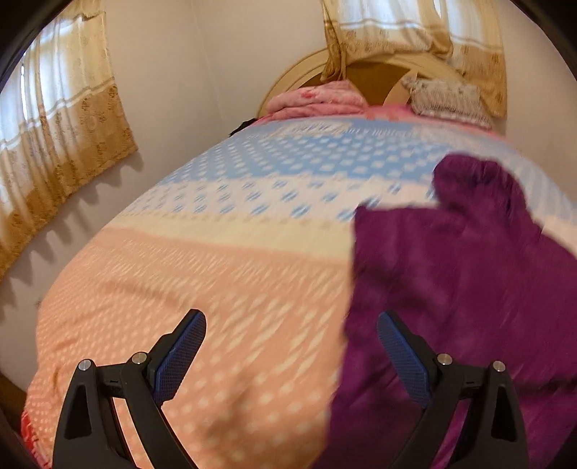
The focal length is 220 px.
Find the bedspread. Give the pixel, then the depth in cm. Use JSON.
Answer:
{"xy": [202, 274], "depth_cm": 26.7}

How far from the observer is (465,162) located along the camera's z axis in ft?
1.013

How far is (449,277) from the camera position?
6.71 inches

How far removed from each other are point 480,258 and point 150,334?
0.383 meters

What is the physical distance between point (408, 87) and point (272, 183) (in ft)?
4.571

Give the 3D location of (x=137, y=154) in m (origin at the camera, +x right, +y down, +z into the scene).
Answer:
(-1.062, -0.647, 1.171)

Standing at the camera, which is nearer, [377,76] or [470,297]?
[470,297]

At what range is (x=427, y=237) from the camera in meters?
0.217

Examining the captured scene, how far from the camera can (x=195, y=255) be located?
30.1 cm

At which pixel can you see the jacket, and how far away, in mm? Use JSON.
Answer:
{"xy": [468, 281], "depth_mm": 163}

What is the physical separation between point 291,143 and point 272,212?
1.409 feet

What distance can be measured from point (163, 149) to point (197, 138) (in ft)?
1.317

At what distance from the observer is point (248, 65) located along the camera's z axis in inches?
53.45

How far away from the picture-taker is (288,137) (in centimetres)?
73.1

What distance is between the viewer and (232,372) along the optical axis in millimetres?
165

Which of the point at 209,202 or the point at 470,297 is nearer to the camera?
the point at 470,297

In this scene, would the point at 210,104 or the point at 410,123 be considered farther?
the point at 210,104

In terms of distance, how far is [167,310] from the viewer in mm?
228

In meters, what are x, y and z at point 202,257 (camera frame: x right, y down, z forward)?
(-0.123, 0.013, 0.295)
